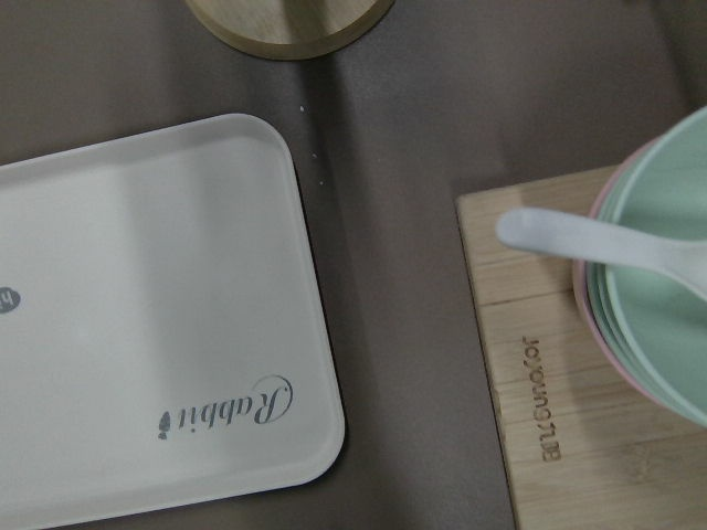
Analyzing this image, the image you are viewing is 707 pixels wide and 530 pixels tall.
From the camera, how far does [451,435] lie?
0.986 feet

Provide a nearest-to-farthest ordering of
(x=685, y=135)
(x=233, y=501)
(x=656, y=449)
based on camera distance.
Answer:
1. (x=685, y=135)
2. (x=656, y=449)
3. (x=233, y=501)

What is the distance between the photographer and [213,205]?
314 mm

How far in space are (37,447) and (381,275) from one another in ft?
0.80

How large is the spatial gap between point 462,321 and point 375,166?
4.18 inches

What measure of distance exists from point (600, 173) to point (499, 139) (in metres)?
0.06

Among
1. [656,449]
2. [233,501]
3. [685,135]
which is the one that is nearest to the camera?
[685,135]

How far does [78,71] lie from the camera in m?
0.32

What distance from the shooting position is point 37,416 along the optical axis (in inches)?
12.66

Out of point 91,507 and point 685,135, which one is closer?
point 685,135

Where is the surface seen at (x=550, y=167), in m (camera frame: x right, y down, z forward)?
(0.114, -0.056, 0.298)

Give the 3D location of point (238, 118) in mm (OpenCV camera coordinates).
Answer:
(-71, -88, 311)

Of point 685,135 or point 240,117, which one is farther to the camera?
point 240,117

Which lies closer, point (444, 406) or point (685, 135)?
point (685, 135)

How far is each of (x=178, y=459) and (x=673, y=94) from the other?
365mm

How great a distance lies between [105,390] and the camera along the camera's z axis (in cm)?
31.8

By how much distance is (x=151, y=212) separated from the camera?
31.8 cm

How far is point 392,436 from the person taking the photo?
0.995ft

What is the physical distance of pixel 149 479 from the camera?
314 mm

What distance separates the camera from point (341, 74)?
0.31 meters

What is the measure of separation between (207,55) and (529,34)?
0.641 ft

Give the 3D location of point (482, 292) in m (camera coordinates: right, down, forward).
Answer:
(0.072, 0.016, 0.288)

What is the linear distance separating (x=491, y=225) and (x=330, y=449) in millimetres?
161
